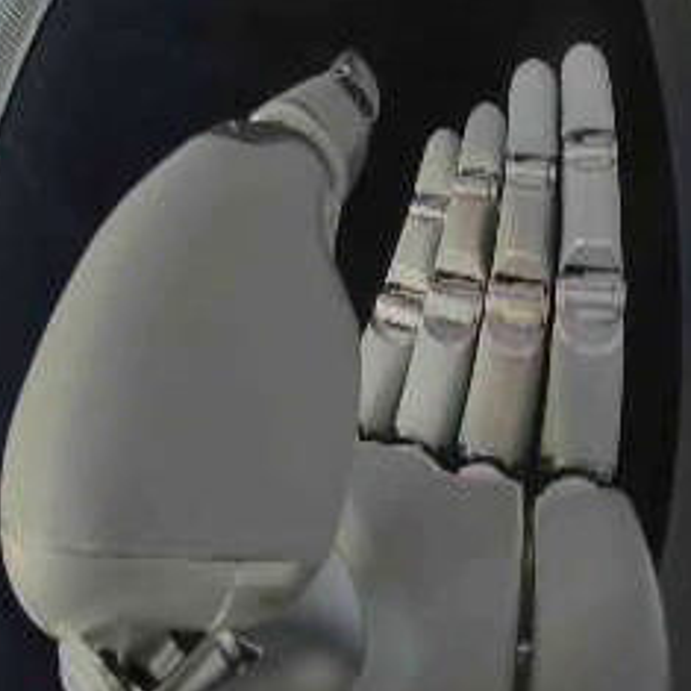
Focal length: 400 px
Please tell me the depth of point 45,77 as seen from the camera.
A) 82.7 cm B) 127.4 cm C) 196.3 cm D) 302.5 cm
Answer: A
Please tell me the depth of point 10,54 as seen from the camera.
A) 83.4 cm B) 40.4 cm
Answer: A
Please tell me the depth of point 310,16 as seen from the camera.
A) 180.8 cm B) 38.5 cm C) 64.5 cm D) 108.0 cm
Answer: C
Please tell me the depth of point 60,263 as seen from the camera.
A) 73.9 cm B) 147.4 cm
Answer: A
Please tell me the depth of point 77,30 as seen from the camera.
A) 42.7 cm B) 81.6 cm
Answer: B
